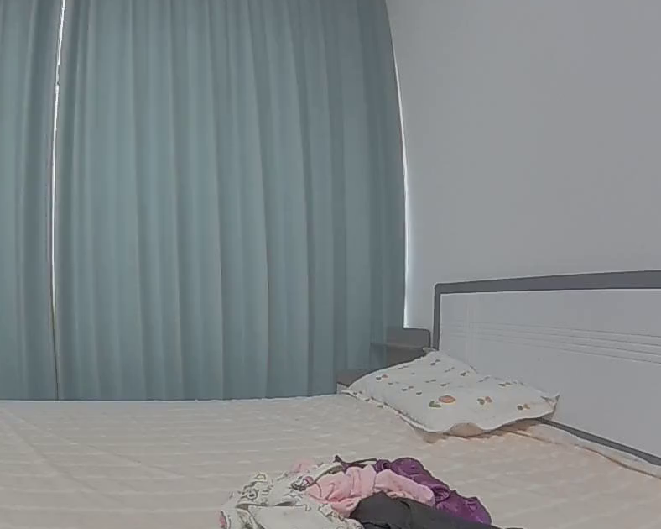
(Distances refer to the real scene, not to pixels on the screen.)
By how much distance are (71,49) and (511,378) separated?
7.656 feet

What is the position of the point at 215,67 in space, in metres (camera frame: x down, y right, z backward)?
(-0.976, -0.505, -2.045)

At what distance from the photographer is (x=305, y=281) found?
2101 millimetres

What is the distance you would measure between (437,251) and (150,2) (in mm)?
1832

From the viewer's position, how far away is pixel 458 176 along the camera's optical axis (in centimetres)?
187.5

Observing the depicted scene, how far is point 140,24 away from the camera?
1.94 m

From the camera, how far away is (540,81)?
142.0 centimetres

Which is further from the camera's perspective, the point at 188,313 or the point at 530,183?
the point at 188,313

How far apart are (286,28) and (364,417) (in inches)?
75.42

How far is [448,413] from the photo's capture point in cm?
120.6

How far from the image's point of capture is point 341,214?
7.224ft

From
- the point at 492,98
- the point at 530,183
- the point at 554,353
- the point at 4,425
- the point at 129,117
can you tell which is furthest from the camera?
the point at 129,117

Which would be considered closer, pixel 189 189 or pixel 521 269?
pixel 521 269

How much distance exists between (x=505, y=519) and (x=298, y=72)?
2.09 metres

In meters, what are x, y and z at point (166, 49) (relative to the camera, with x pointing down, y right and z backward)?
(-1.078, -0.728, -1.971)

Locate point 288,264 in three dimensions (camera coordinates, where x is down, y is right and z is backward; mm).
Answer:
(-4, -195, -2076)

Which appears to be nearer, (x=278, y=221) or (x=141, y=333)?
(x=141, y=333)

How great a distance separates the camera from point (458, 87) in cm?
186.6

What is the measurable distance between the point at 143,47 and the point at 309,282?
1403mm

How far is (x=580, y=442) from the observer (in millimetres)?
1095

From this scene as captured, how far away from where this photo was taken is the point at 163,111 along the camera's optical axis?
6.347 feet

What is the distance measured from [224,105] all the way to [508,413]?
1.74m

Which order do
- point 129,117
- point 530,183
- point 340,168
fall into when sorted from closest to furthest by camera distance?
point 530,183
point 129,117
point 340,168
